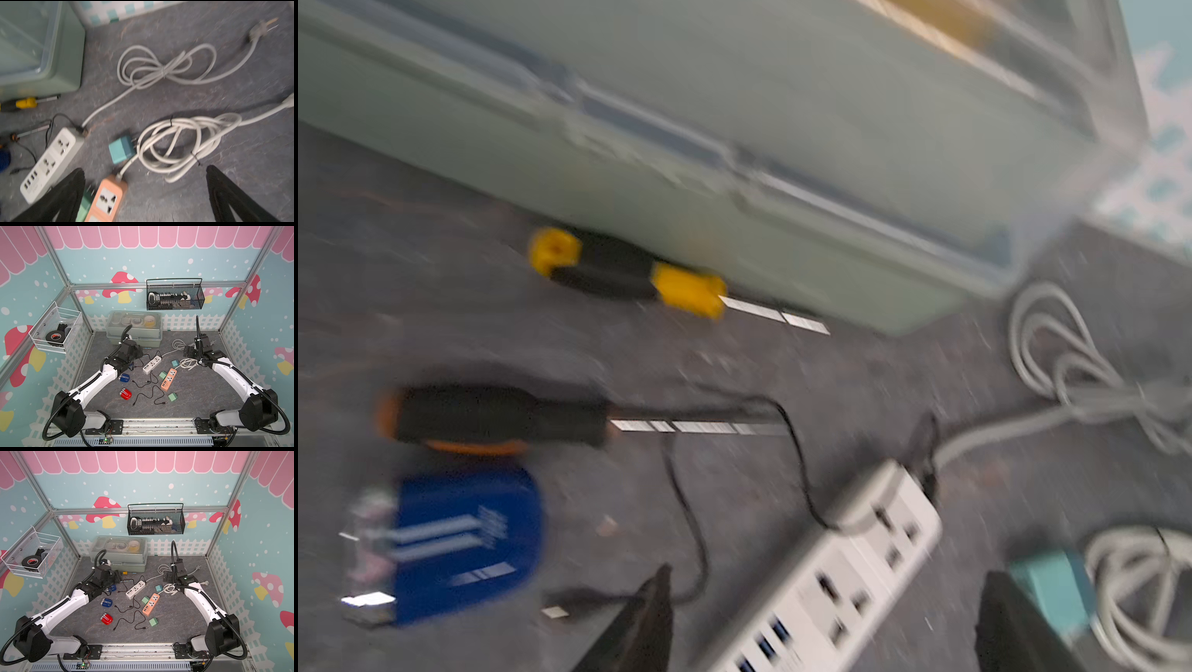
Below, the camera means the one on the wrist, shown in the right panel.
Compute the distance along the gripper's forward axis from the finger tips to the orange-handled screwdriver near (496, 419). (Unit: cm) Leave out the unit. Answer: 13.5
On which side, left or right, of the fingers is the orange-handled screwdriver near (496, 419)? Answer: left
